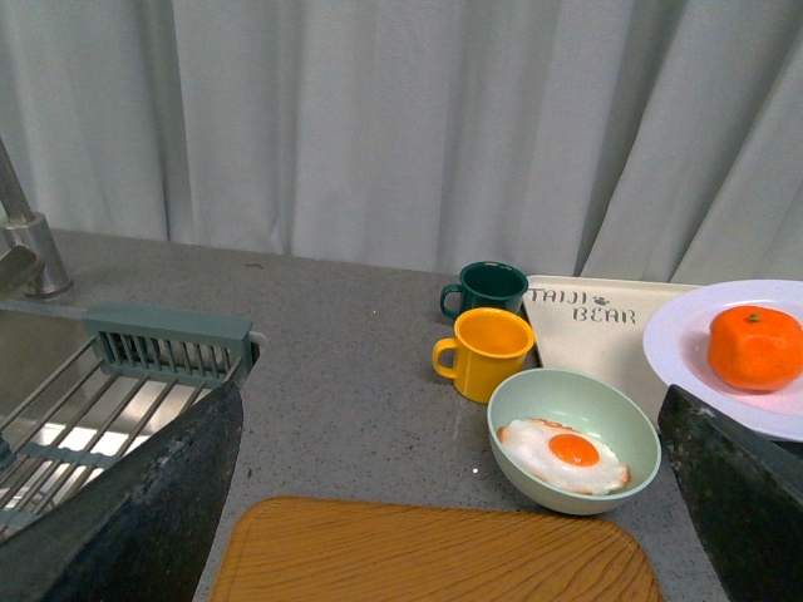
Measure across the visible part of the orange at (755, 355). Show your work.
Physical size ≈ 7.9 cm
Edges: (755, 306), (755, 390)
Size in the image = 390 − 306 = 84 px
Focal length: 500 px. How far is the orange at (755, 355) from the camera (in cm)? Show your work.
Distance = focal length × physical size ÷ size in the image = 500 × 7.9 ÷ 84 = 47.0 cm
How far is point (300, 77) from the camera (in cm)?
58.4
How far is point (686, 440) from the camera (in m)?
0.091
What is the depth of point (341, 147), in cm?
61.9
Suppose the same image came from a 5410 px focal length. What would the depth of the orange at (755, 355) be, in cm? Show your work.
Distance = focal length × physical size ÷ size in the image = 5410 × 7.9 ÷ 84 = 508.8 cm
